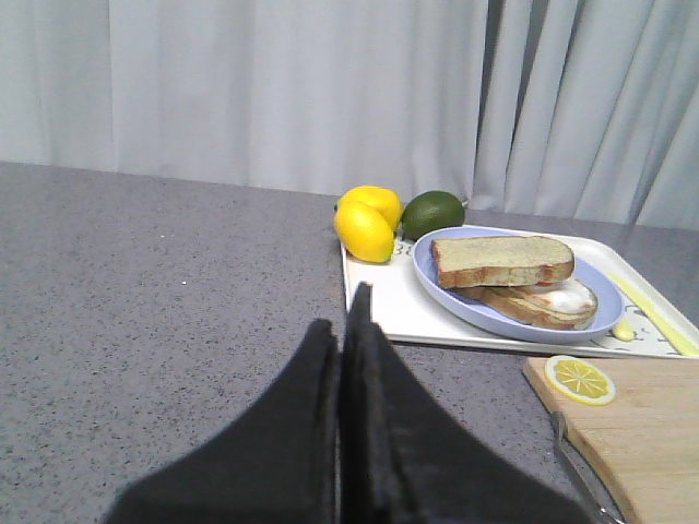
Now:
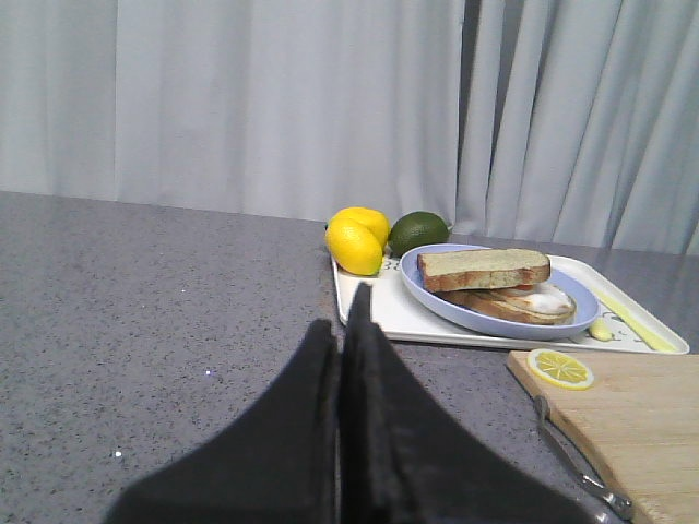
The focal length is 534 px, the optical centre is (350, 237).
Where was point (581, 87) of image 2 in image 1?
[615, 54]
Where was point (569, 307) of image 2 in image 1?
[591, 305]
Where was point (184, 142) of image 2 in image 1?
[185, 112]
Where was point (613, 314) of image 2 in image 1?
[635, 308]
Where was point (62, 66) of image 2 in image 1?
[53, 29]
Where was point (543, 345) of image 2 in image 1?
[562, 350]
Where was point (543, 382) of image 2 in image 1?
[561, 396]
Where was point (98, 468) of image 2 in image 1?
[91, 500]
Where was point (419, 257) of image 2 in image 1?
[433, 244]
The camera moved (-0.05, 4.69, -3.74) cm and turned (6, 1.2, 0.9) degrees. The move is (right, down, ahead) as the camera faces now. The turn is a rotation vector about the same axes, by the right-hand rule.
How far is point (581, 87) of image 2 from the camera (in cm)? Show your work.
Same point in image 1: (615, 54)
Lens distortion: small
With the camera's turn undone = (615, 54) rotated by (-6, -1.2, -0.9) degrees = (591, 112)
Shift in y = 112 − 87 = 25 px
Pixels from centre = 112 − 237 = -125 px
Depth = (focal length × move down − pixels from centre × move ahead) ÷ shift = (534 × 4.69 − (-125) × (-3.74)) ÷ 25 = (2504.46 − 467.5) ÷ 25 = 2036.96 ÷ 25 = 81.5 cm
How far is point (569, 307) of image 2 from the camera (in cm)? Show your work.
Same point in image 1: (591, 305)
Lens distortion: small
With the camera's turn undone = (591, 305) rotated by (-6, -1.2, -0.9) degrees = (583, 358)
Shift in y = 358 − 307 = 51 px
Pixels from centre = 358 − 237 = 121 px
Depth = (focal length × move down − pixels from centre × move ahead) ÷ shift = (534 × 4.69 − 121 × (-3.74)) ÷ 51 = (2504.46 − (-452.54)) ÷ 51 = 2957 ÷ 51 = 58.0 cm
